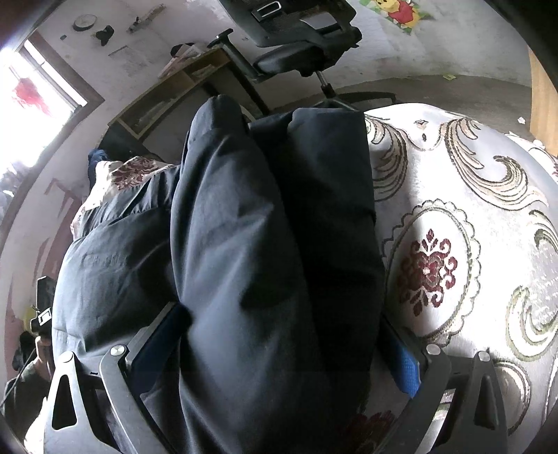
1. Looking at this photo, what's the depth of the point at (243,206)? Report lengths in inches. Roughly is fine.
About 3 inches
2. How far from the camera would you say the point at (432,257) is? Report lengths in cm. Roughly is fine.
About 8 centimeters
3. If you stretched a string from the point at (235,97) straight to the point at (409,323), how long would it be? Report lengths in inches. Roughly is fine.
About 74 inches
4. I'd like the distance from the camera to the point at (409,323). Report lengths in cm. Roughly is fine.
About 8 centimeters
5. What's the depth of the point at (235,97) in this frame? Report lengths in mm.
About 1436 millimeters
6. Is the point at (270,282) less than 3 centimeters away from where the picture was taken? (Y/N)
N
